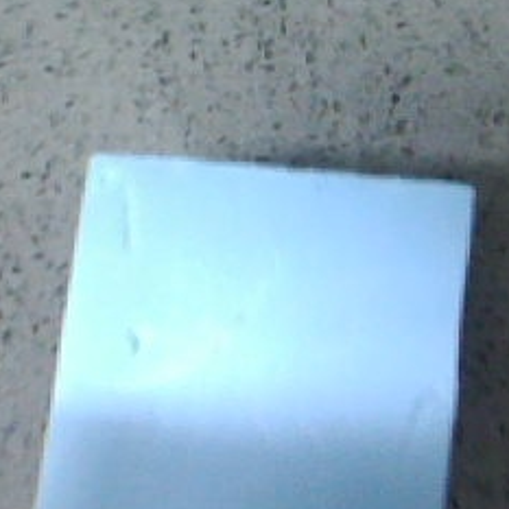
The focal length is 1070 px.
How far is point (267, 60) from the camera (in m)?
0.227
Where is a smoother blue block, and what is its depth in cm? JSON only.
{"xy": [256, 372], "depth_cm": 15.8}
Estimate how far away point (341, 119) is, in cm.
22.2
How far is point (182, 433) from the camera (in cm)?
15.8
